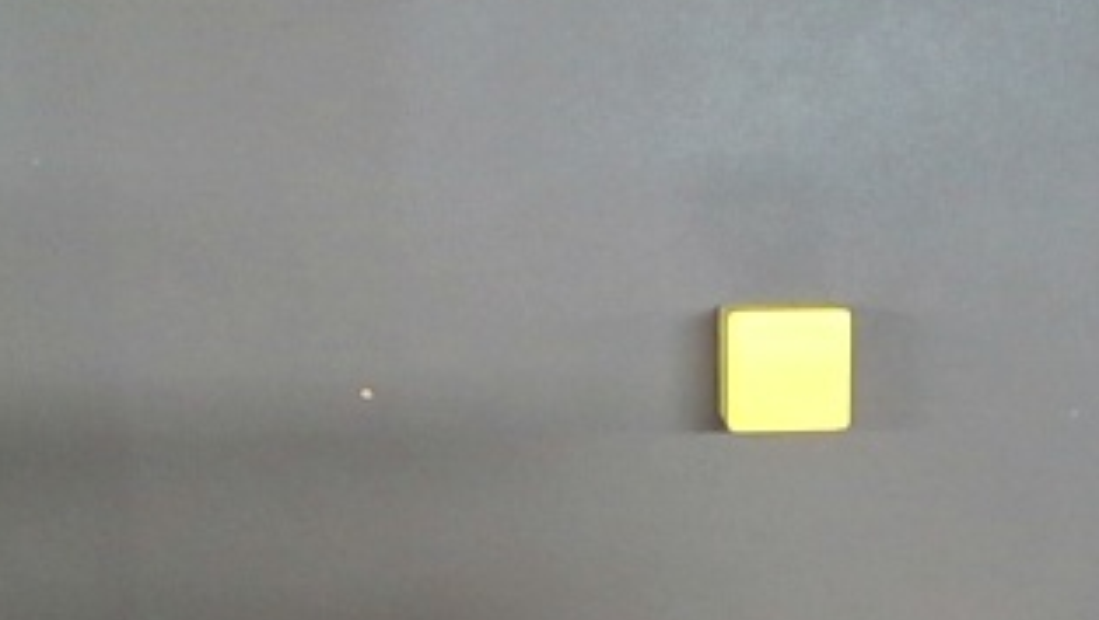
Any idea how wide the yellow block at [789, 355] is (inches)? 2.1in.
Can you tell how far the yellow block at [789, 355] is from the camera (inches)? 21.6in.
